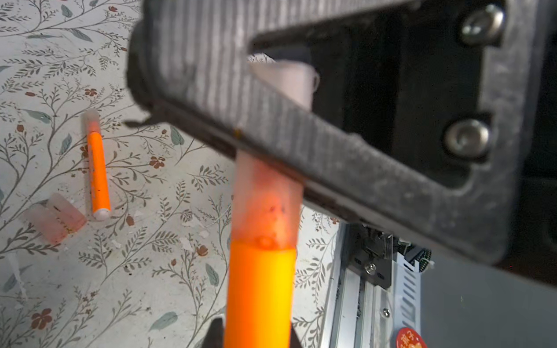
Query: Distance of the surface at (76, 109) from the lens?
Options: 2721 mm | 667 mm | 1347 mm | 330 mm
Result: 330 mm
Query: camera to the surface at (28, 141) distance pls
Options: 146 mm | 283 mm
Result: 283 mm
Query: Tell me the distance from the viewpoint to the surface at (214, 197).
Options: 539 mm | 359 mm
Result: 359 mm
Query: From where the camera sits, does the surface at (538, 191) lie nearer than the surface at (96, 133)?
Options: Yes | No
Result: Yes
